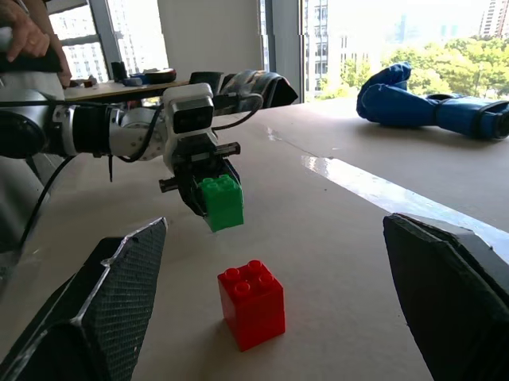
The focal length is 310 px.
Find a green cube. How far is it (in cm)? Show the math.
Position in the image: (223, 190)
Edges: (218, 178), (227, 227)
Apparent size = sqrt((227 - 218)**2 + (227 - 178)**2) = 50 px
Physical size ~ 4.6 cm
Depth = focal length * physical size / apparent size = 310 * 4.6 / 50 = 28.5 cm
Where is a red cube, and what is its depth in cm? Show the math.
Position in the image: (250, 290)
Edges: (237, 268), (270, 338)
Apparent size = sqrt((270 - 237)**2 + (338 - 268)**2) = 77 px
Physical size ~ 4.7 cm
Depth = focal length * physical size / apparent size = 310 * 4.7 / 77 = 18.9 cm
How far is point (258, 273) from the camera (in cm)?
19.4
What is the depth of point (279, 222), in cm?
31.5
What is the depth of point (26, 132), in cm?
34.5
